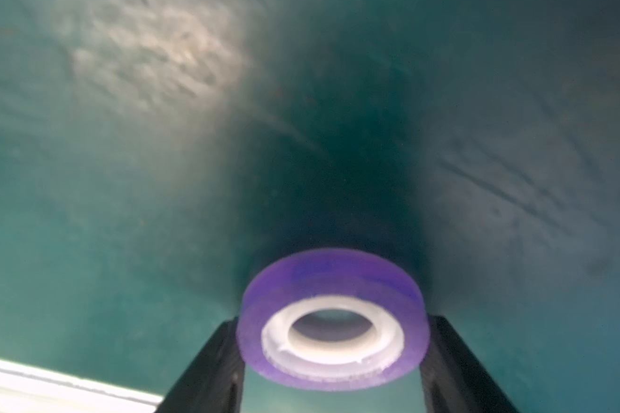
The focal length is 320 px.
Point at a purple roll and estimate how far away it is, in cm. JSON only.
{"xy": [332, 327], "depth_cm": 9.3}
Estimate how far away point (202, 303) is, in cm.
9.8
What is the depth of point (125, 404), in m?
0.136
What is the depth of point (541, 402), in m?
0.131
